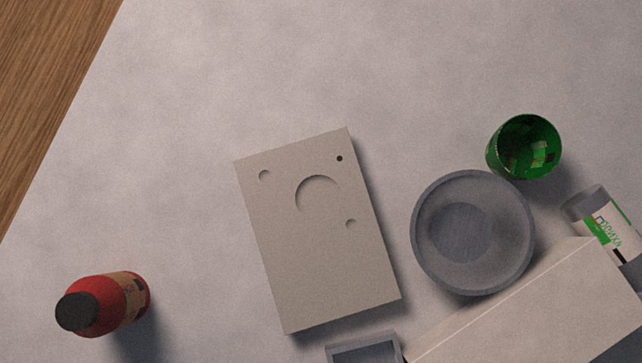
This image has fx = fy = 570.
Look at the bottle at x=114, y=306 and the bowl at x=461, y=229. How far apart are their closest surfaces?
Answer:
Approx. 0.251 m.
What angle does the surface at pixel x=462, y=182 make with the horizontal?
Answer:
Approx. 63°.
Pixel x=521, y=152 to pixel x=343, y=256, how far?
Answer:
Approx. 0.207 m.
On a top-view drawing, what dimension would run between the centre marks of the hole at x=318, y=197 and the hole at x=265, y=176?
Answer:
Approx. 0.054 m.
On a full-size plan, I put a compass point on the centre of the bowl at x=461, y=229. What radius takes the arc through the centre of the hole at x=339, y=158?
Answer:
Approx. 0.138 m.
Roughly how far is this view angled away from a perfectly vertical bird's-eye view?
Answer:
Approx. 6°.
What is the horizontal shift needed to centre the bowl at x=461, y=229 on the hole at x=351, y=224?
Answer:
Approx. 0.109 m.
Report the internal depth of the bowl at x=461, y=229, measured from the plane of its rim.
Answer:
Approx. 0.040 m.
